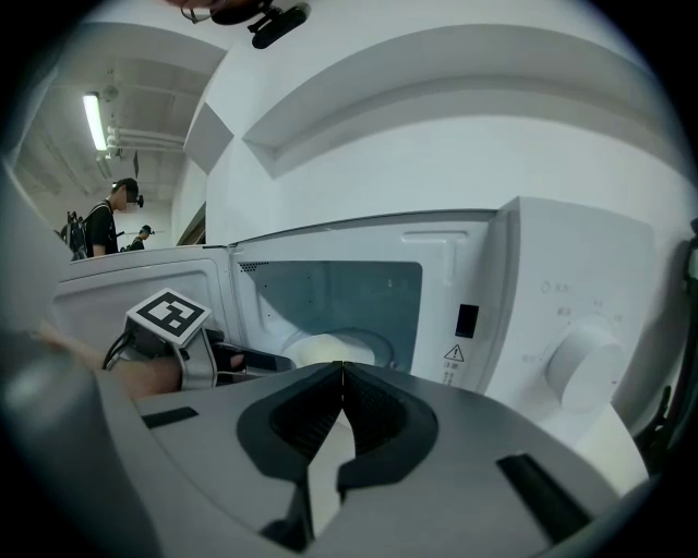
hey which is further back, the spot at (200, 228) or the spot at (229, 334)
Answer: The spot at (200, 228) lies farther out.
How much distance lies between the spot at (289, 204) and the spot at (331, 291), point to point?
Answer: roughly 0.372 m
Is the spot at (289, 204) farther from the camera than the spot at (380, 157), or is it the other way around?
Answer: Looks like the spot at (289, 204).
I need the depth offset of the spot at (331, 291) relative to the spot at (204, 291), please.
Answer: 0.252 m.
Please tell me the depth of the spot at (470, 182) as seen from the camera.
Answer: The spot at (470, 182) sits about 0.276 m away.
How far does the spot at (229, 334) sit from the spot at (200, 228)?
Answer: It comes to 1.887 m.
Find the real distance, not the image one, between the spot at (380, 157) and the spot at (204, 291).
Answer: It's about 0.481 m.
